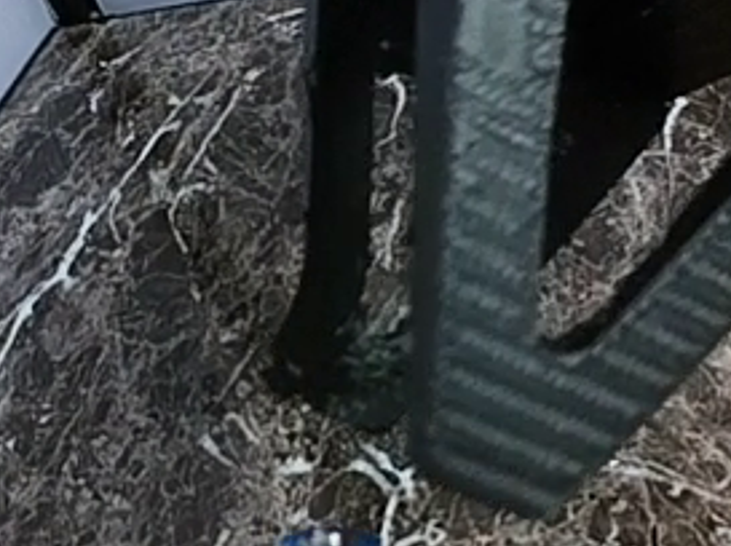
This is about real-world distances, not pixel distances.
1. Distance from pixel (569, 528) to pixel (558, 295)? Roughly is fine.
115 millimeters.
2. Please determine how far apart pixel (105, 89) and pixel (635, 327) are. Roughly is fine.
613 millimeters.
3. Please compute the straight-line distance between pixel (381, 70) and pixel (477, 183). Roughly is fine.
80 millimeters.
4. What's the distance to pixel (635, 327) from the camera position? Roughly is fine.
79 millimeters.
5. Pixel (569, 528) is how far from the camera? Roughly is fine.
335 millimeters.
6. farther from camera: pixel (394, 464) or pixel (477, 183)?
Pixel (394, 464).
7. At what distance from the camera does pixel (381, 70) appear? Roughly is fine.
151 millimeters.
